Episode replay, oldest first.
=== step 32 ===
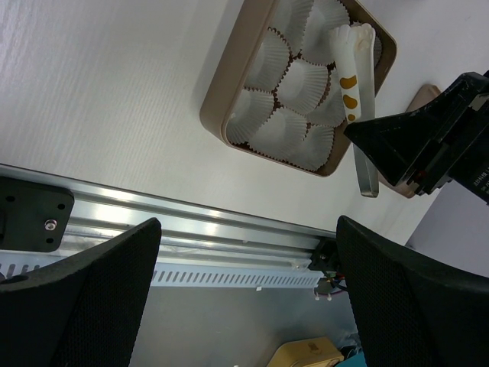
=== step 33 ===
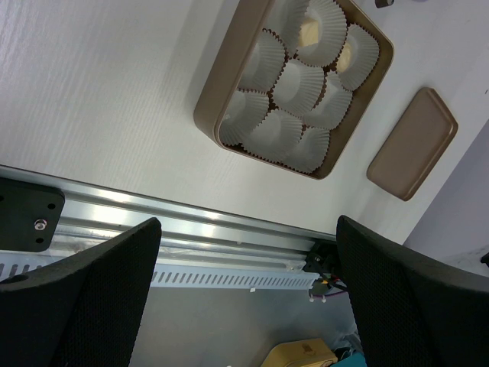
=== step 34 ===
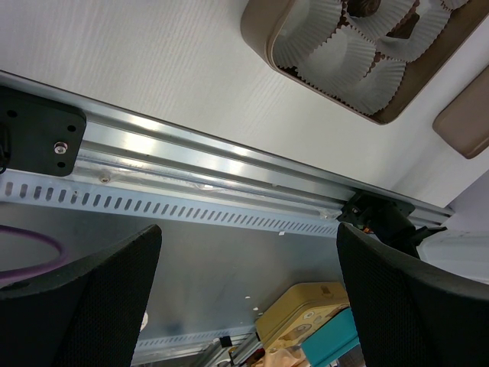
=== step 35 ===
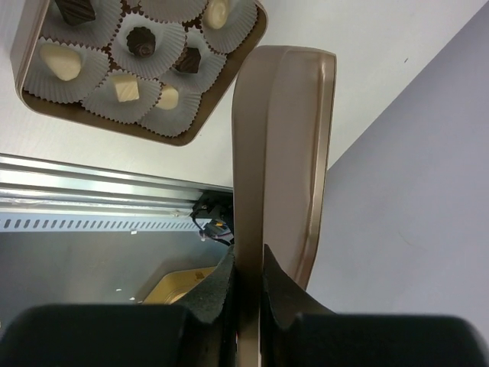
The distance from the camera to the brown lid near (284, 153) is 18.7 cm.
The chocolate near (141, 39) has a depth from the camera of 30.6 cm.
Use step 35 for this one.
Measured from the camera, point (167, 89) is 36.3 cm away.
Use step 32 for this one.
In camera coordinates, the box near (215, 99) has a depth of 30.2 cm.
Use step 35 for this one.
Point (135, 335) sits 3.0 cm from the camera.
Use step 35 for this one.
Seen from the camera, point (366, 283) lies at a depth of 3.2 cm.
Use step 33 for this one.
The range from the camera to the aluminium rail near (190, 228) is 38.9 cm.
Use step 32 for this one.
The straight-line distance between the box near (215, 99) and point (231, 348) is 46.8 cm.
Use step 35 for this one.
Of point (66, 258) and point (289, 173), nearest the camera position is point (289, 173).
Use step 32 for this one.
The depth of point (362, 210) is 58.0 cm.
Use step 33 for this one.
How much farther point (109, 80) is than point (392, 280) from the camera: 18.0 cm.
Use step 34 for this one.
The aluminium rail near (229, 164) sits 35.2 cm from the camera.
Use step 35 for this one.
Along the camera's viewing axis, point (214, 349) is 6.1 cm out.
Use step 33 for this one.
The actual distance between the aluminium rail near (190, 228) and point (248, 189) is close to 9.3 cm.
